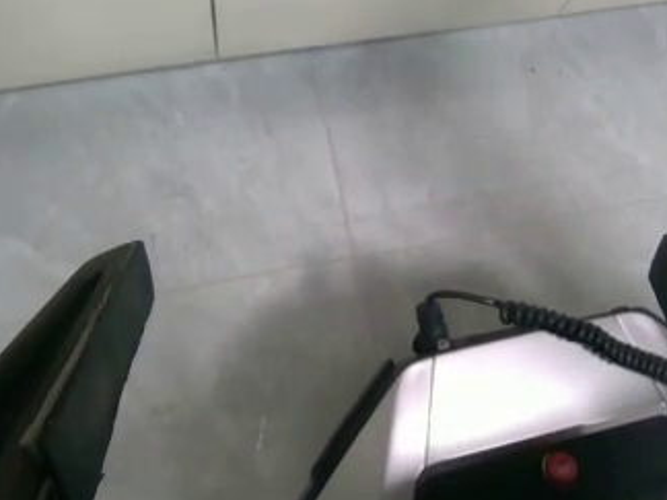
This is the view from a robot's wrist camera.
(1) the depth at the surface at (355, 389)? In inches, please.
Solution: 31.3 in.
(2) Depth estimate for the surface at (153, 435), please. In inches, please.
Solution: 29.7 in.
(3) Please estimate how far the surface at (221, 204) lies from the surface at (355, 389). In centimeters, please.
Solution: 27.2 cm.
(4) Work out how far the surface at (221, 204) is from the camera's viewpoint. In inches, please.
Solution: 32.1 in.
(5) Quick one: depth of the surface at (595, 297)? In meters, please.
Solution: 0.864 m.
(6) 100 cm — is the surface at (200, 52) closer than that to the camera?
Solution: Yes.
